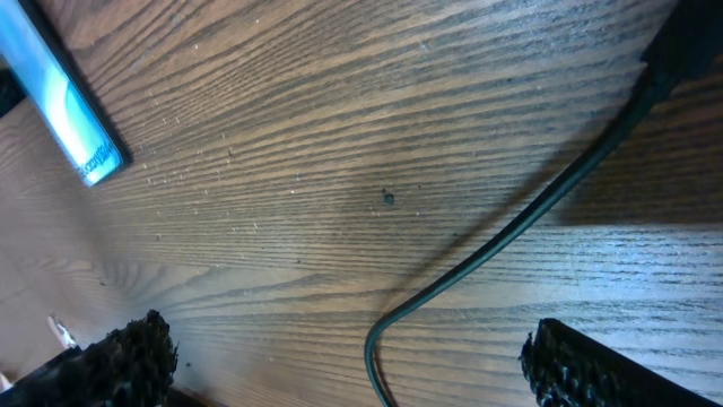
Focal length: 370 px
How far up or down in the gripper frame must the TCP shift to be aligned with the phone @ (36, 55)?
up by 0.060 m
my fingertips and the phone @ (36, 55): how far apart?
about 0.274 m
